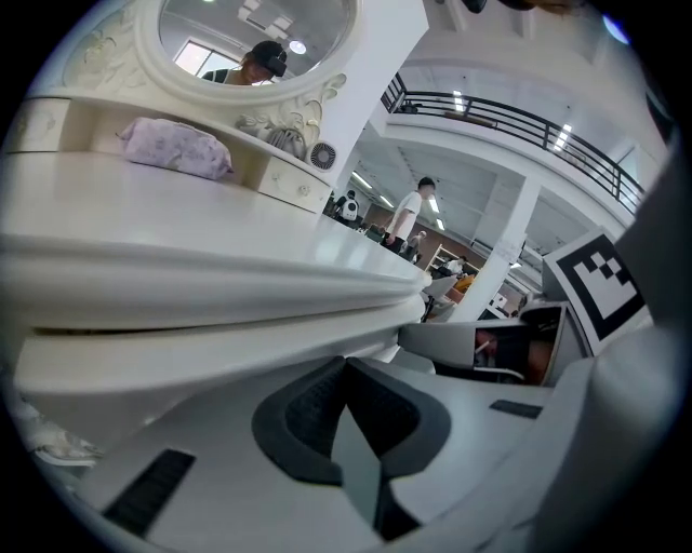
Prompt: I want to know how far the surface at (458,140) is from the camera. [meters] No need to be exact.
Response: 1.5 metres.

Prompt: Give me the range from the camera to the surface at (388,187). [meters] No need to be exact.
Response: 4.1 metres.

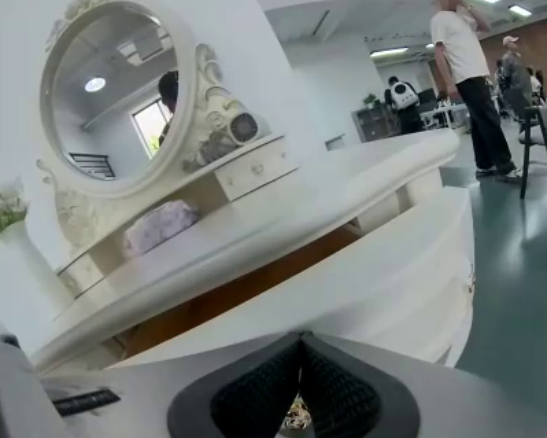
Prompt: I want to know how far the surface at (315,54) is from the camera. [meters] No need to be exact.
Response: 2.9 metres.

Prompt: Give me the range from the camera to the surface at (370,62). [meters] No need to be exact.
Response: 3.0 metres.

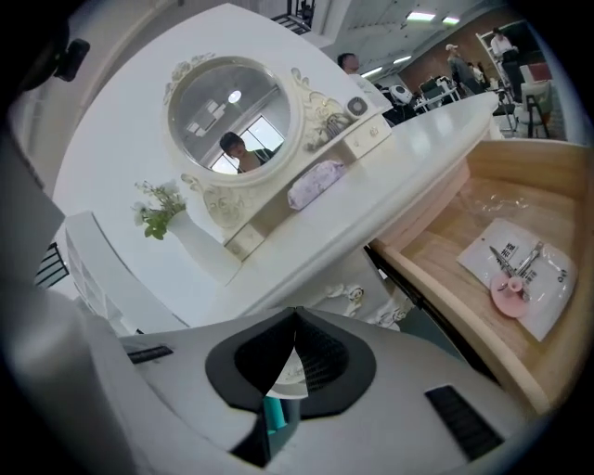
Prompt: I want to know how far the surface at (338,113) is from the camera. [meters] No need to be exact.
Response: 0.3 metres.

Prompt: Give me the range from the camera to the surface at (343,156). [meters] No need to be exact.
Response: 0.4 metres.

